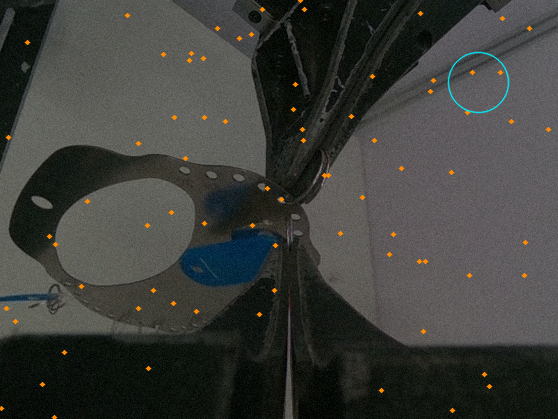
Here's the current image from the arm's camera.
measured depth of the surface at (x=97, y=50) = 0.585 m
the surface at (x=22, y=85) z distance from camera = 0.503 m
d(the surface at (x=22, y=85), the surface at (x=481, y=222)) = 0.753 m
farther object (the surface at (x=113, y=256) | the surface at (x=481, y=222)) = The surface at (x=481, y=222)
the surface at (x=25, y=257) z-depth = 0.447 m
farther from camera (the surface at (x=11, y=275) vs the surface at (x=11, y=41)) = The surface at (x=11, y=41)
